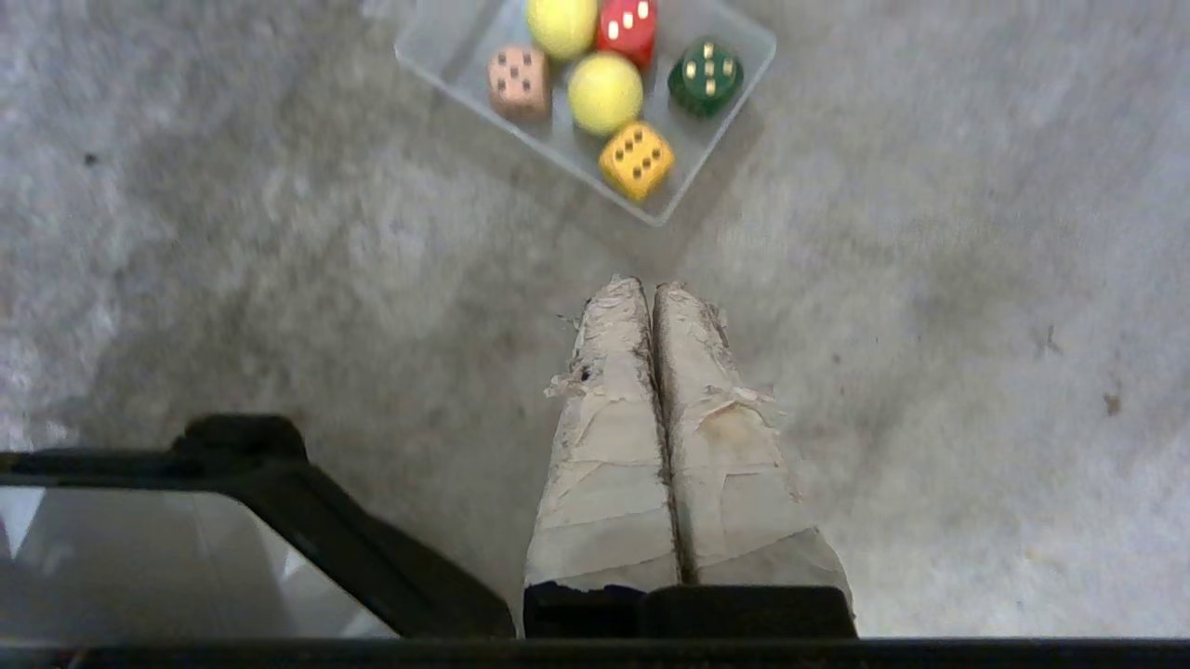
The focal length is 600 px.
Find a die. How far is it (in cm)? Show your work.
Position in the image: (638, 154)
Endpoints: (612, 184), (660, 136)
Span in the image = sqrt((660 - 612)^2 + (184 - 136)^2) = 68 px
Actual span: about 5.7 cm
Depth = focal length * actual span / span in the image = 600 * 5.7 / 68 = 50.3 cm
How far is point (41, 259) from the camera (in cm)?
57.8
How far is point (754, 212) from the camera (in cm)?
55.3
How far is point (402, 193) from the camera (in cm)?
56.4
